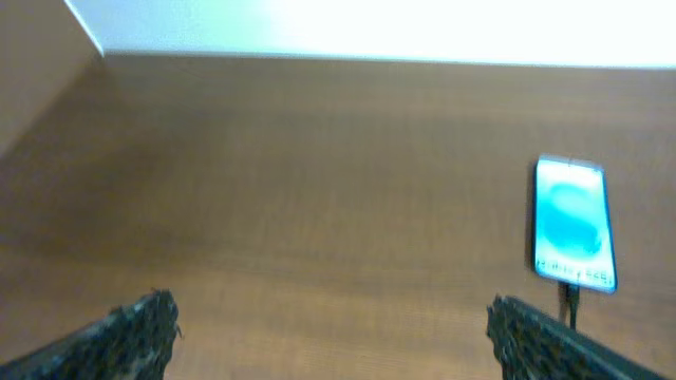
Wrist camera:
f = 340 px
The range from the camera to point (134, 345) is 7.8 cm.
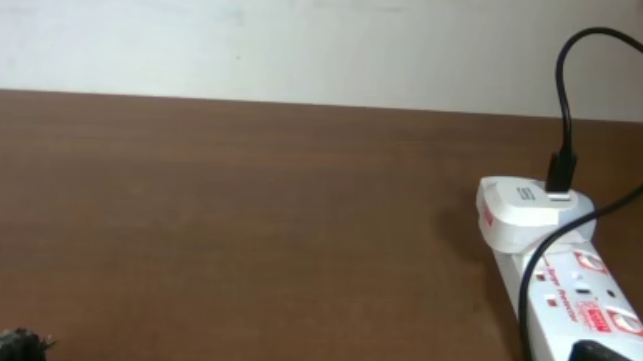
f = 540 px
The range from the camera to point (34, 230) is 39.5 cm.
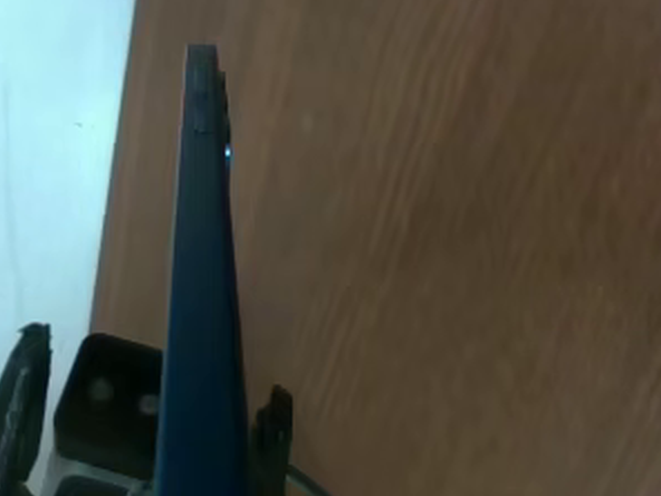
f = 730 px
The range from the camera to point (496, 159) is 36.6 cm.
